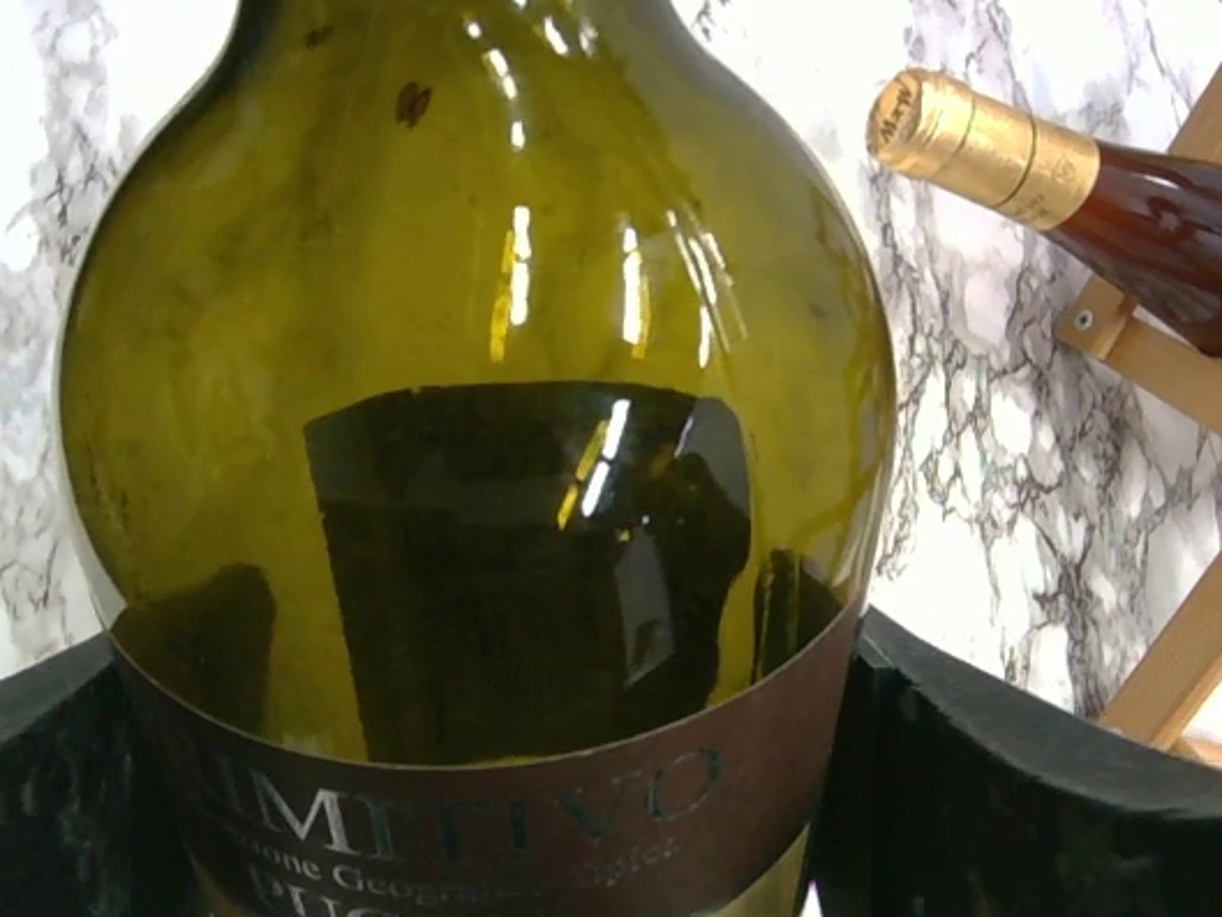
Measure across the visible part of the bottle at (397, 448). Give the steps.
Physical size ≈ 7.2 cm
Opposite edges: (63, 448), (890, 448)
Apparent size = 890 − 63 = 827 px
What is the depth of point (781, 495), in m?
0.080
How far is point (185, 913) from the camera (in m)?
0.103
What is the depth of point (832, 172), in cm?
34.9
